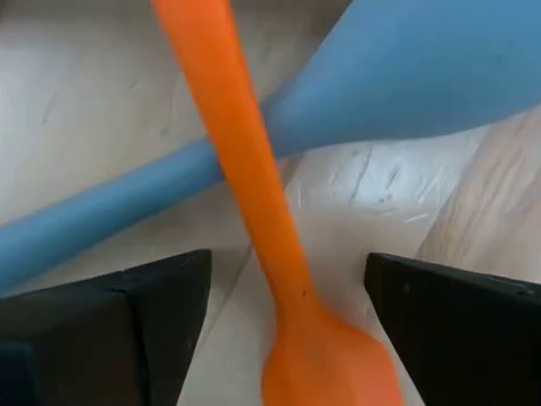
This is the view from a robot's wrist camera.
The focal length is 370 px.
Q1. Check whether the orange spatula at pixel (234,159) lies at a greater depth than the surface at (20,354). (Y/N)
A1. Y

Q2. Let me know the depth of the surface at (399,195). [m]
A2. From where the picture was taken, the surface at (399,195) is about 0.104 m away.

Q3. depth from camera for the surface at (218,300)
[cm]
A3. The surface at (218,300) has a depth from the camera of 10.6 cm.

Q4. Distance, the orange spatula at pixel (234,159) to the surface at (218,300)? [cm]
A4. Straight-line distance, the orange spatula at pixel (234,159) to the surface at (218,300): 4.8 cm.

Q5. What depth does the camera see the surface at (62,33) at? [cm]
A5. From the viewpoint of this photo, the surface at (62,33) is 9.5 cm away.

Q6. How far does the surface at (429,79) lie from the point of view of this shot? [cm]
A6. In camera coordinates, the surface at (429,79) has a depth of 7.2 cm.

